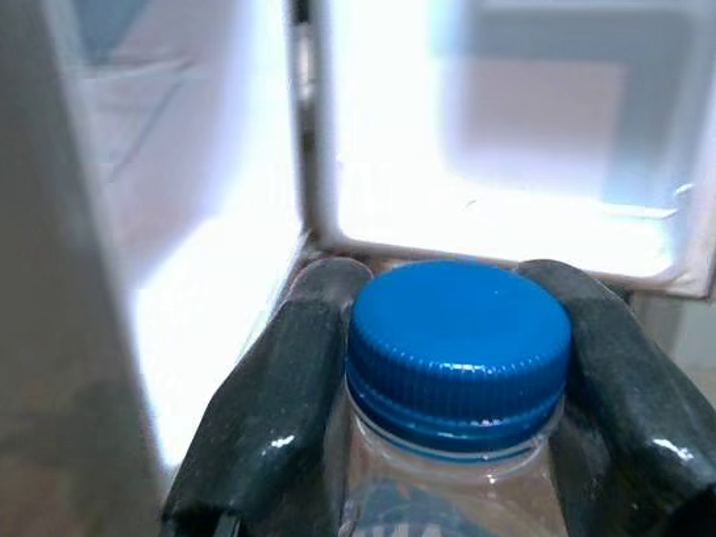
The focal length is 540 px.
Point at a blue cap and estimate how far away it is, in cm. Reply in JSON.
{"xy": [461, 344], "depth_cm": 6.5}
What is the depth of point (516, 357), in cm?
6.2
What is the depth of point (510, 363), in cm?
6.1
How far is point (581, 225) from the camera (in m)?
0.52
